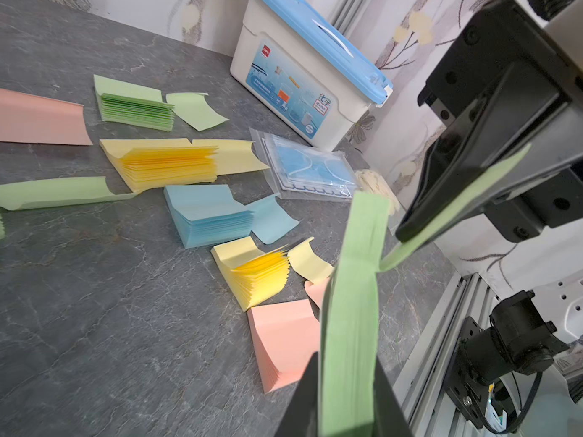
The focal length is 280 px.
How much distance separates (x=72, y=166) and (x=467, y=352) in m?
0.569

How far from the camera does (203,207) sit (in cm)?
34.5

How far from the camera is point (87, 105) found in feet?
1.257

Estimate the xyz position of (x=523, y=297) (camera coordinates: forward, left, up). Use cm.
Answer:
(35.7, -33.4, -10.7)

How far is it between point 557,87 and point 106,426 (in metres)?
0.307

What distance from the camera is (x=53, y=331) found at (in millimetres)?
235

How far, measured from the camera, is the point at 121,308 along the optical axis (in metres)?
0.263

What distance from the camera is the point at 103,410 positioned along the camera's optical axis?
220 millimetres

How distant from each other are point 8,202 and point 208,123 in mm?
267

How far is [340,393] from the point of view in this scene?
0.069m

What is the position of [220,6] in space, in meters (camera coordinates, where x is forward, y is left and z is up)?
(0.618, 0.144, 0.423)

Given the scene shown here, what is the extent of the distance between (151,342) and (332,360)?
0.229 metres

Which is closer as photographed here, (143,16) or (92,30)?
(92,30)

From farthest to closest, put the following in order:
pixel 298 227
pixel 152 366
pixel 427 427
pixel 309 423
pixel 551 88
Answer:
pixel 298 227
pixel 427 427
pixel 152 366
pixel 551 88
pixel 309 423

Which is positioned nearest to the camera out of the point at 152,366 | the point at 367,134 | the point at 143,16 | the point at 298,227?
the point at 152,366

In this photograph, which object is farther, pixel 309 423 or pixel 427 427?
pixel 427 427

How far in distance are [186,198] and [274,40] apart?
38.0 cm

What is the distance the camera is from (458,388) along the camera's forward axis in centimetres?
37.6

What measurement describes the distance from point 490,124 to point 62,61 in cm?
50.4

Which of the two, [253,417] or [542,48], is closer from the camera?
[542,48]

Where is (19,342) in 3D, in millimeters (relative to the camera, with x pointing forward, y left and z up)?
(224, 176, -76)

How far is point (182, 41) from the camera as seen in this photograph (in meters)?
0.621

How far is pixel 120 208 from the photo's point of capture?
0.319m
